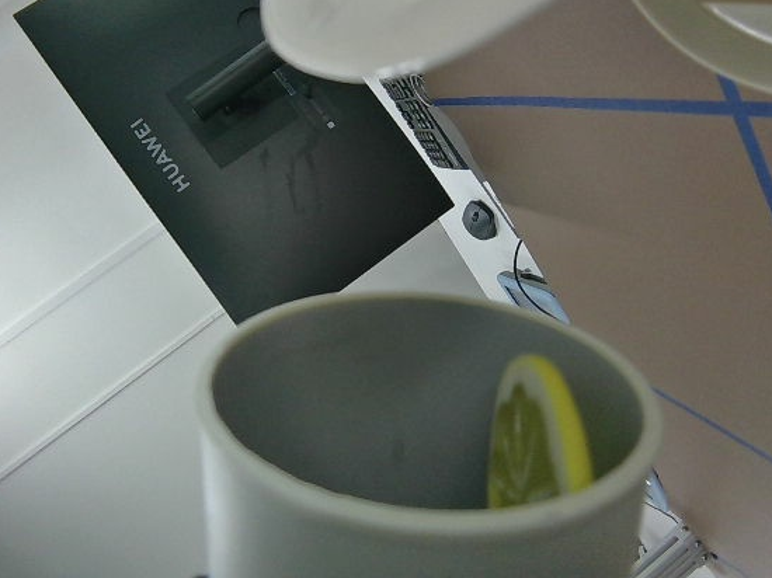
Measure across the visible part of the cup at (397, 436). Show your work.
Actual span ≈ 7.7 cm
Endpoints: (201, 436), (660, 436)
Span in pixels = 660 - 201 = 459 px
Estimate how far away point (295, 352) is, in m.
0.14
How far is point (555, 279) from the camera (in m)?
0.80
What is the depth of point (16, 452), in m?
2.55
